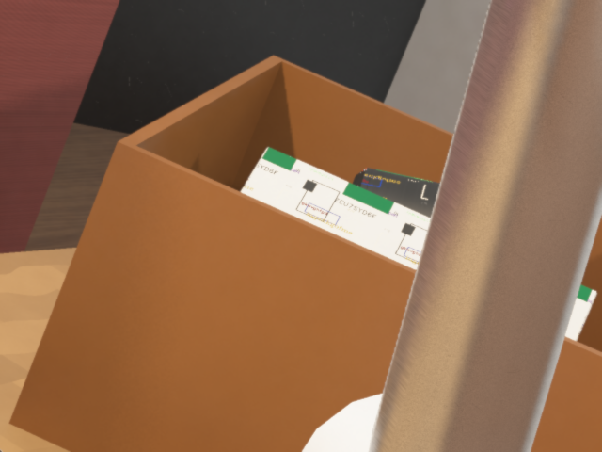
<question>What distance is the spot at (312, 235) from the camera at, in meters?</question>
<answer>Around 1.25 m</answer>
<question>Work out how far the spot at (431, 158) is from the camera's viewpoint. In meters, please.</question>
<answer>Around 1.63 m</answer>
<question>How far back from the lens is the spot at (538, 360), in meters?</question>
<answer>Around 1.00 m</answer>
<question>Tell me the distance from the viewpoint to the spot at (310, 59). In meters, please.</question>
<answer>Around 5.35 m</answer>
<question>Which object has the greater depth, the spot at (251, 430) or the spot at (420, 377)?</question>
<answer>The spot at (251, 430)</answer>
